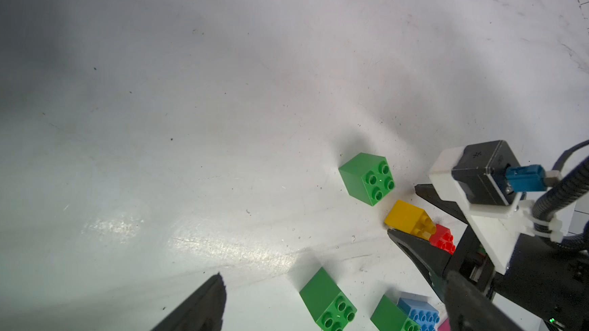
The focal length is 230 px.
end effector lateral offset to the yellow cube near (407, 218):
9.1 cm to the right.
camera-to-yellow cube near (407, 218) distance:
25.3 cm.
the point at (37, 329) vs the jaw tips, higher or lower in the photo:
Lower.
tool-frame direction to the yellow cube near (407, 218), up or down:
Down.
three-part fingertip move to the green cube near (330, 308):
0.5 cm to the right; 11.1 cm down; 5.7 cm forward.
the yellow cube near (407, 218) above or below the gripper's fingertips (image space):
Above.
